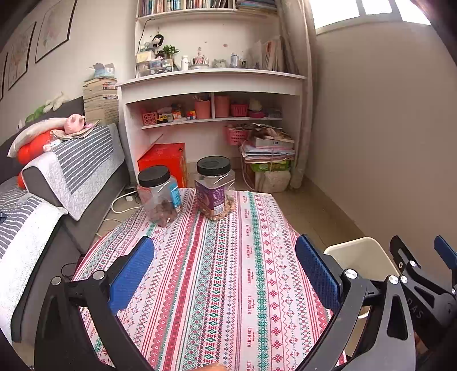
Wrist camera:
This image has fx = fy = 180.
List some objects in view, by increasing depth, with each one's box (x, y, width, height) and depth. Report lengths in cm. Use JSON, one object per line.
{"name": "striped tablecloth", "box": [74, 189, 257, 182], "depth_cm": 32.1}
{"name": "clear plastic jar", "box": [137, 165, 45, 62], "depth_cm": 44.2}
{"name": "clear plastic jar", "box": [195, 156, 40, 65], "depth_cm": 46.0}
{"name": "stack of books", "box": [83, 77, 36, 47], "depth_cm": 77.5}
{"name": "red cardboard box", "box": [137, 143, 50, 45], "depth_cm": 99.5}
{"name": "pink plastic basket", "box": [142, 112, 17, 14], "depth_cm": 103.7}
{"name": "pink plastic basket", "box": [231, 104, 17, 13], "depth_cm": 110.5}
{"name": "pink plastic basket", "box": [226, 127, 24, 19], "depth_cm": 116.8}

